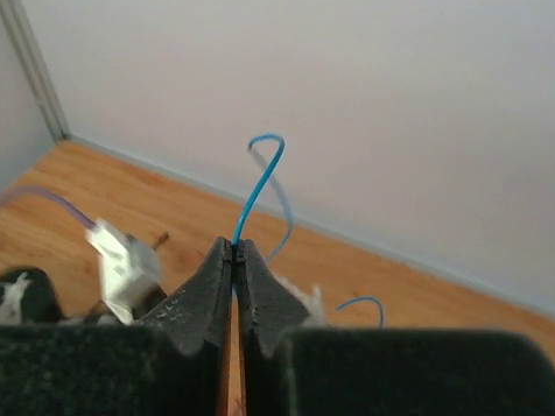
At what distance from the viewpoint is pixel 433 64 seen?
53.7 cm

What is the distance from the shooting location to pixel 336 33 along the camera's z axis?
0.557 metres

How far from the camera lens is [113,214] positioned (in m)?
0.832

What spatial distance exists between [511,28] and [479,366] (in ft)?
1.751

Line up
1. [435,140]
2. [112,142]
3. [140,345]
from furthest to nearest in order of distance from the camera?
[112,142] → [435,140] → [140,345]

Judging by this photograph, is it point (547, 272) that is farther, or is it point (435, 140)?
point (547, 272)

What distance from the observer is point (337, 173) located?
725mm

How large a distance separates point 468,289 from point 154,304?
20.43 inches

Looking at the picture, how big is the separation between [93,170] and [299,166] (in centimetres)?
44.6

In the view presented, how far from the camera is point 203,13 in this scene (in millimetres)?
615

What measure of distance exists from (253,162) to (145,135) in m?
0.242

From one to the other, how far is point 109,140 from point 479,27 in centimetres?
73.4

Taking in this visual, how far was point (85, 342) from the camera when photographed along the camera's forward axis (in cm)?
3.3

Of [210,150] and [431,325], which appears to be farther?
[210,150]

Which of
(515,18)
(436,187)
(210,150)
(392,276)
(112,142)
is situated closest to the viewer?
(515,18)

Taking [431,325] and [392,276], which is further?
[392,276]

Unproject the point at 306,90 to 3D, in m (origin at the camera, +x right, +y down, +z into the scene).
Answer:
(0.039, -0.166, 0.638)

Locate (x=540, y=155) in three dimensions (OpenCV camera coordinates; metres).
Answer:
(0.314, -0.064, 0.566)

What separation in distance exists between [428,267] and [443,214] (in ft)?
0.374

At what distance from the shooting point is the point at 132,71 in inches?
30.02

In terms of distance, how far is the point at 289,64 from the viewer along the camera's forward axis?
618 millimetres

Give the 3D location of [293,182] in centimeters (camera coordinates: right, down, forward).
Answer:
(2.6, -4.5, 78.6)

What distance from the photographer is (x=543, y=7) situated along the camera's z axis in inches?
17.81
